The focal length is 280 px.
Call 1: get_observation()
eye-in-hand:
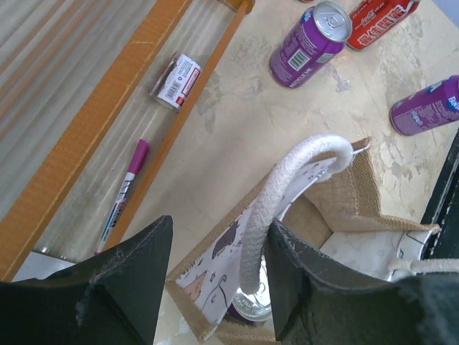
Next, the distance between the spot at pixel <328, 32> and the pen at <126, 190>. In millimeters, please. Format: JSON {"answer_mm": 296}
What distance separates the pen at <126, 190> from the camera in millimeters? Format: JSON {"answer_mm": 315}
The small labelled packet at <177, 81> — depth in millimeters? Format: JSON {"answer_mm": 350}
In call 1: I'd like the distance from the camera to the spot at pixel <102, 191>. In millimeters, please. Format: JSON {"answer_mm": 319}
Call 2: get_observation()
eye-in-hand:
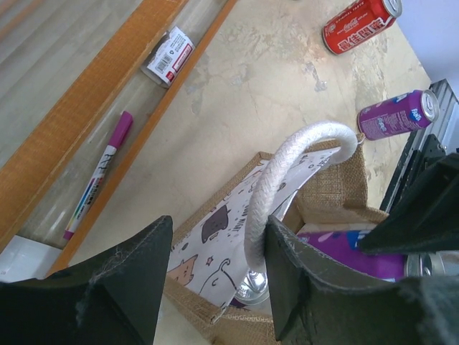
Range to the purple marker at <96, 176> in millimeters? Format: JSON {"answer_mm": 279}
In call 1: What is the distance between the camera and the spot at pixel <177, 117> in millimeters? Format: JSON {"answer_mm": 333}
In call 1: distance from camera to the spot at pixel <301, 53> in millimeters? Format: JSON {"answer_mm": 351}
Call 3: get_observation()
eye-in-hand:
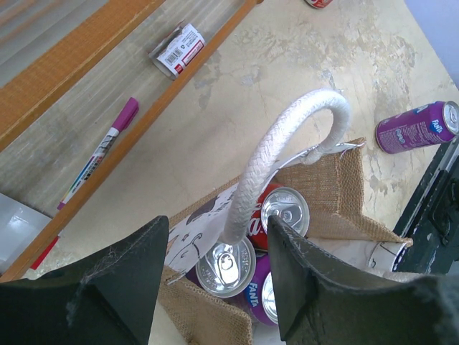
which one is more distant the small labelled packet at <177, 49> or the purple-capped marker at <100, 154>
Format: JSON {"answer": "small labelled packet"}
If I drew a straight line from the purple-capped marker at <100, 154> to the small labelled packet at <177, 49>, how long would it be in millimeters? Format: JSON {"answer_mm": 159}
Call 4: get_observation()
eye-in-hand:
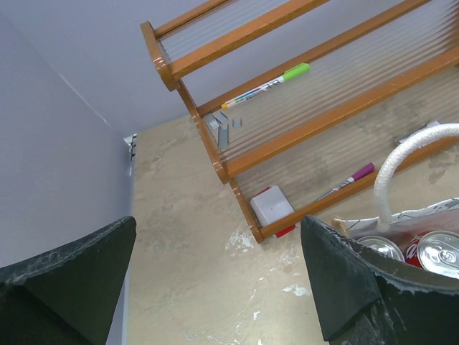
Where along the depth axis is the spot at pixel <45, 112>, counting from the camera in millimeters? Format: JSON {"answer_mm": 478}
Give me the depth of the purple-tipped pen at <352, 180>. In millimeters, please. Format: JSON {"answer_mm": 455}
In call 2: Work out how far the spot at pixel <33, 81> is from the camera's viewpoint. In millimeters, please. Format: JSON {"answer_mm": 272}
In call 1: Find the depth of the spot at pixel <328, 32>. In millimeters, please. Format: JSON {"answer_mm": 322}
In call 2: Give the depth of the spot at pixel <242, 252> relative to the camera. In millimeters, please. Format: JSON {"answer_mm": 206}
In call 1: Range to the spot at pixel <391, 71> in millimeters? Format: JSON {"answer_mm": 513}
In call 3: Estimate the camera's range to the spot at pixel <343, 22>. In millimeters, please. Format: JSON {"answer_mm": 518}
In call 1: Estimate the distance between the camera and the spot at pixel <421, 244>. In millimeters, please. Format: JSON {"answer_mm": 255}
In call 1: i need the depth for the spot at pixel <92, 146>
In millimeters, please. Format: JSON {"answer_mm": 175}
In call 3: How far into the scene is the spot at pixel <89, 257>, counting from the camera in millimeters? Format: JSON {"answer_mm": 90}
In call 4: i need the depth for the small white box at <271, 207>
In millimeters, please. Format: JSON {"answer_mm": 471}
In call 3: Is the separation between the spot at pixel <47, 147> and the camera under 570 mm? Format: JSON {"answer": true}
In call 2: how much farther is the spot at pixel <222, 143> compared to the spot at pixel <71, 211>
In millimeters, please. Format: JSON {"answer_mm": 99}
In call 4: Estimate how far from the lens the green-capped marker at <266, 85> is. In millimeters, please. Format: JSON {"answer_mm": 413}
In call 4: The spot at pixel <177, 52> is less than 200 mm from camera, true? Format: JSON {"answer": false}
